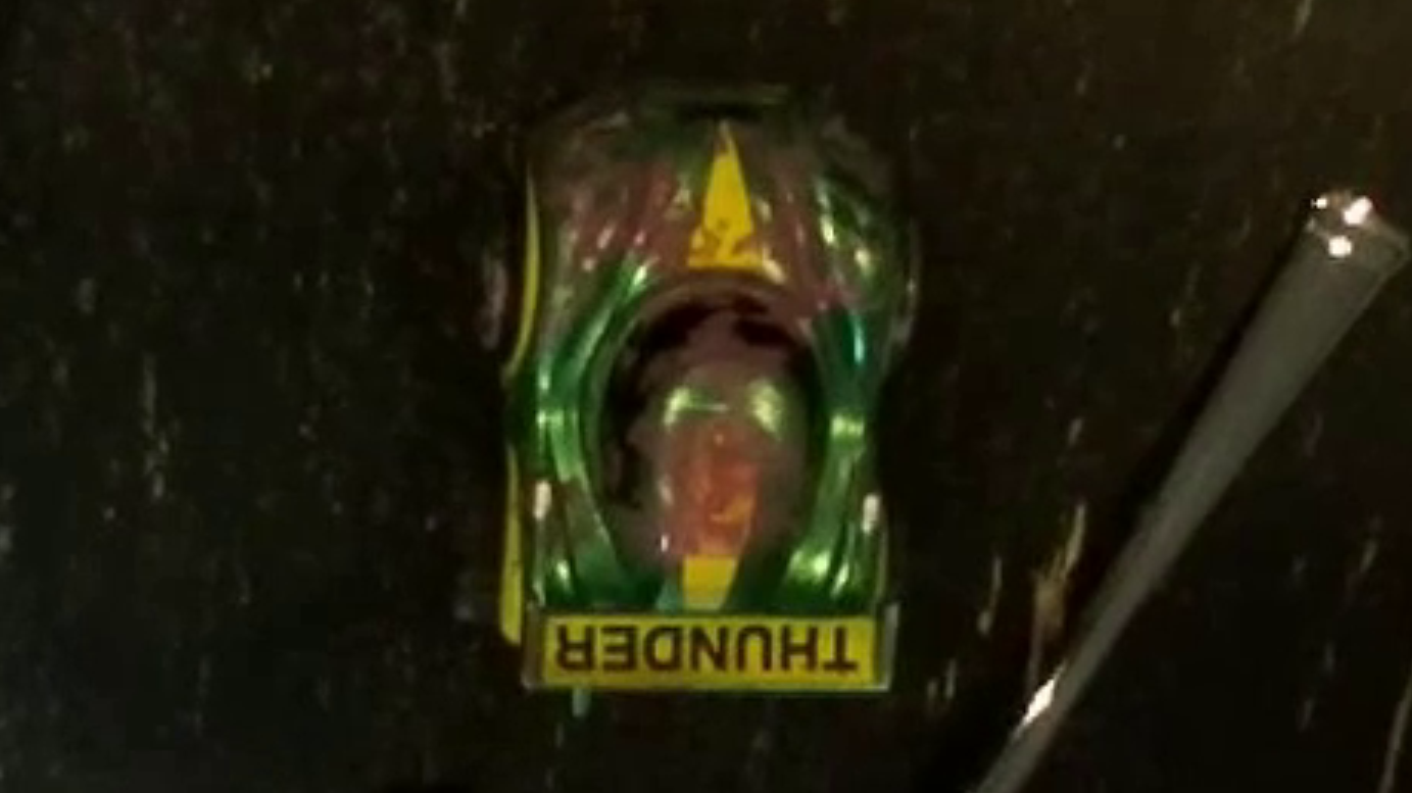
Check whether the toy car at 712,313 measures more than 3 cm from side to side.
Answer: yes
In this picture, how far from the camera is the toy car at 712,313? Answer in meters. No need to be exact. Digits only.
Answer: 0.29
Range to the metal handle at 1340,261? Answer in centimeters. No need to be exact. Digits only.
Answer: 35
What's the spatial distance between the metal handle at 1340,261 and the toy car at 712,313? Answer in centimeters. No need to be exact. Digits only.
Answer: 11
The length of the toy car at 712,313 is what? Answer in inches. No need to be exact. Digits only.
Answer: 3
